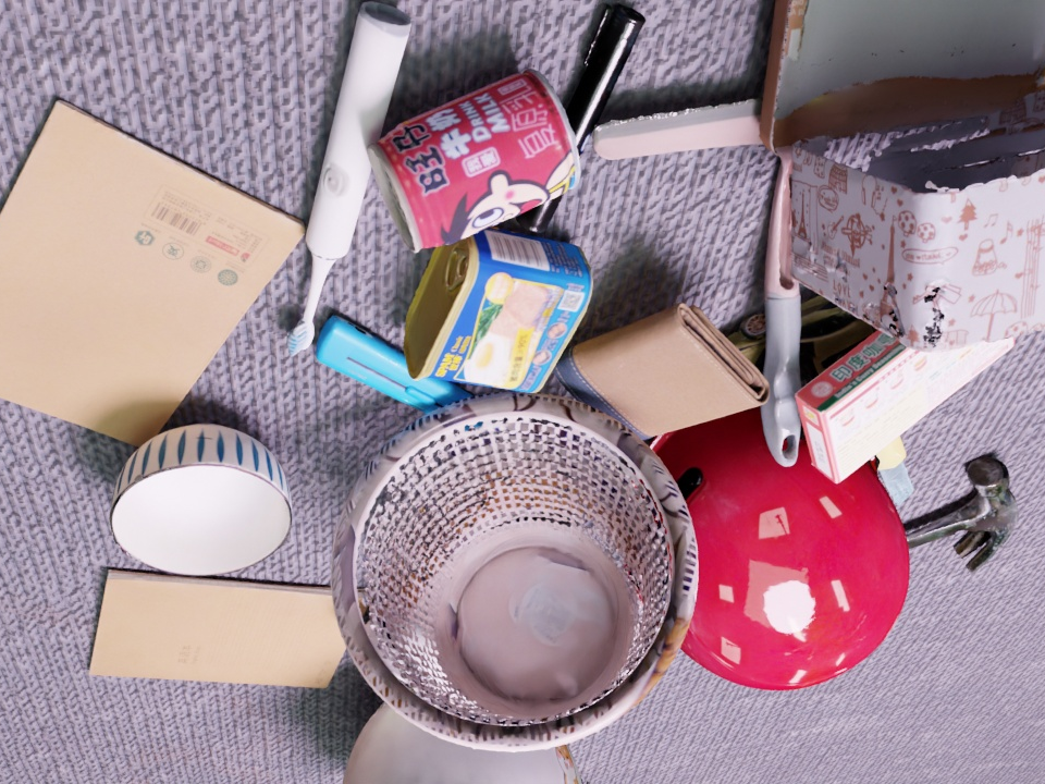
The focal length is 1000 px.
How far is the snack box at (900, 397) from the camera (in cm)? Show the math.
Edge pixels: (827, 478), (1009, 338)
True size ≈ 14.7 cm
Apparent size = √((1009 − 827)² + (478 − 338)²) = 230 px
Distance from the camera = focal length × true size / apparent size = 1000 × 14.7 / 230 = 63.9 cm
